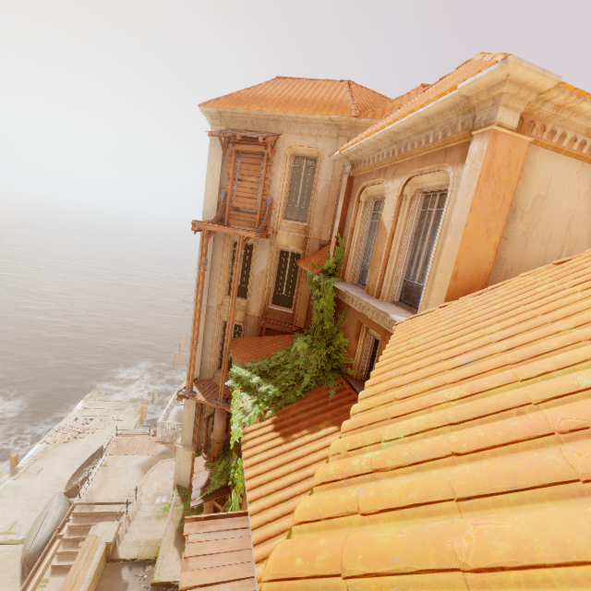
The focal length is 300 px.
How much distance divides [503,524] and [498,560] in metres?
0.10

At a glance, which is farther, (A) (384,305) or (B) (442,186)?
(A) (384,305)

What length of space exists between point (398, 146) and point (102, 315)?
7089 centimetres

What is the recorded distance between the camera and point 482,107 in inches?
181

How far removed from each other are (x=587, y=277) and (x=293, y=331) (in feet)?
35.2

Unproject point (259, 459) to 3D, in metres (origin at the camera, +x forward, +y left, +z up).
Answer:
(6.57, 0.79, -3.65)

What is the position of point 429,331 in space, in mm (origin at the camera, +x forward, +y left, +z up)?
(3717, -1690, -447)

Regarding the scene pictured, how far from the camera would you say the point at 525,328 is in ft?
7.32

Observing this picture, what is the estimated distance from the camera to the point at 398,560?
0.92m

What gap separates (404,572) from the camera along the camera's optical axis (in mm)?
886

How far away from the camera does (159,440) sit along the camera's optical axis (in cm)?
1551

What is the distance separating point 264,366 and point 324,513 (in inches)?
345

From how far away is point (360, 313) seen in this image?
827cm

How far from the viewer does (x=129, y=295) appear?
261 feet

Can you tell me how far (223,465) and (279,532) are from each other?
8.13 meters

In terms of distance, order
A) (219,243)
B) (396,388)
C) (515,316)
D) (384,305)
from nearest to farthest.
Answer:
(396,388) → (515,316) → (384,305) → (219,243)

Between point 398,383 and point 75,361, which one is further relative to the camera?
point 75,361

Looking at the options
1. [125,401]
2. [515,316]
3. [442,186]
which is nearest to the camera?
[515,316]

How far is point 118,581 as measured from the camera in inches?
457

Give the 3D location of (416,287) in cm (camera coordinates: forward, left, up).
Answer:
(665, -273, 18)

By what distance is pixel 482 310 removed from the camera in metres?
3.30

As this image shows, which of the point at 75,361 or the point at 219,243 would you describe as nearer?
the point at 219,243

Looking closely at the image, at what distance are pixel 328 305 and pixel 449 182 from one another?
4771mm
